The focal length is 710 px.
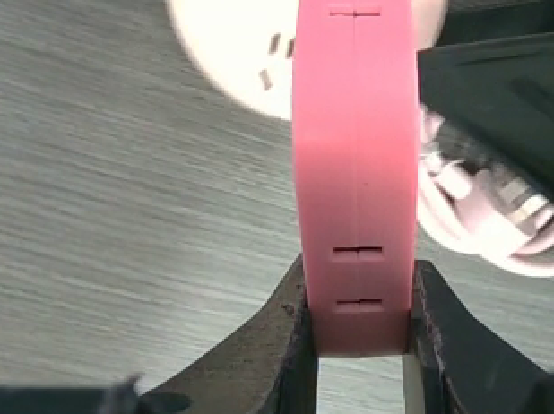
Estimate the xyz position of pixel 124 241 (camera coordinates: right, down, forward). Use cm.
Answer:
(-6.1, 1.4, 30.2)

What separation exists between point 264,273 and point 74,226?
0.260 ft

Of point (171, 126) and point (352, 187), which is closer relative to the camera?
point (352, 187)

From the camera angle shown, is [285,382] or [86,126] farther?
[86,126]

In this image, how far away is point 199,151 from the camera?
30.0cm

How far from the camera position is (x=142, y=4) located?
0.950ft

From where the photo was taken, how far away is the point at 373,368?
12.62 inches

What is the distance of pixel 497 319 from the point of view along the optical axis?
1.062 feet

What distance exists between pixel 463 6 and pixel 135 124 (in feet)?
0.489

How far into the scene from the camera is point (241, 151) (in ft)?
0.988

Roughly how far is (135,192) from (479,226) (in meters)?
0.144

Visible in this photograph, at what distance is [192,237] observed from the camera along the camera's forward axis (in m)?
0.305

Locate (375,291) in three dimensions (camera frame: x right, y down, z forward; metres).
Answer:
(0.016, 0.013, 0.111)

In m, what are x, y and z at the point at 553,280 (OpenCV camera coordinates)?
(0.132, 0.035, 0.323)

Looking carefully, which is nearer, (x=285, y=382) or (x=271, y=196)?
(x=285, y=382)

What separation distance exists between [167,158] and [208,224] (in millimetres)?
32

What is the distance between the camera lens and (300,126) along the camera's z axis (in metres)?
0.092

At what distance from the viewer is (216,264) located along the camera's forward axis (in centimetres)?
30.7

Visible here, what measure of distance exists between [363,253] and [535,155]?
13.1 centimetres

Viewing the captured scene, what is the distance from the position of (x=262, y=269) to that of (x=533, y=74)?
0.150 metres

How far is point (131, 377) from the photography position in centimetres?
31.0
